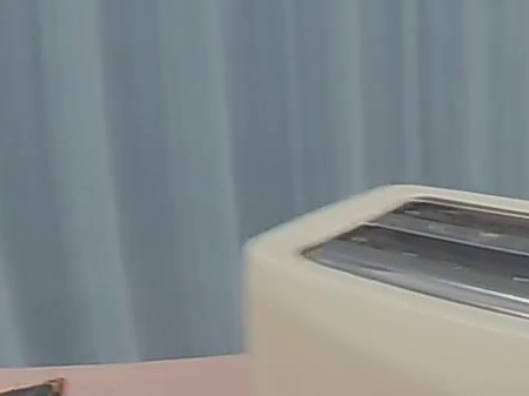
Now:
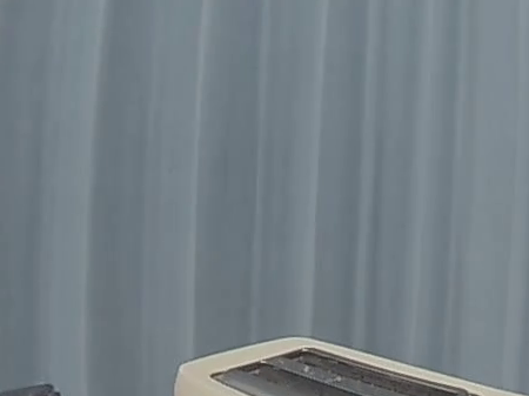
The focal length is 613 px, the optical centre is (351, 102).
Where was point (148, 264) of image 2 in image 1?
[176, 134]
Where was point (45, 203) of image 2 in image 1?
[51, 80]
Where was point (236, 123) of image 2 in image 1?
out of view
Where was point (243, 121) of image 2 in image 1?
out of view
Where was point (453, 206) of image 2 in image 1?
[511, 37]
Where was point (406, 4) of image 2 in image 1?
out of view
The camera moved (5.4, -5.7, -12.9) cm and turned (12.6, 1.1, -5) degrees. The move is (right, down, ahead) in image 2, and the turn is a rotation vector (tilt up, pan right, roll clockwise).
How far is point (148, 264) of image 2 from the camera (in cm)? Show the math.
Match in image 1: (176, 134)
Lens distortion: too large to triangulate
Estimated depth ≈ 100.1 cm
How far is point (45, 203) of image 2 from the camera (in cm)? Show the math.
Match in image 1: (51, 80)
Lens distortion: too large to triangulate
Estimated depth ≈ 98.5 cm
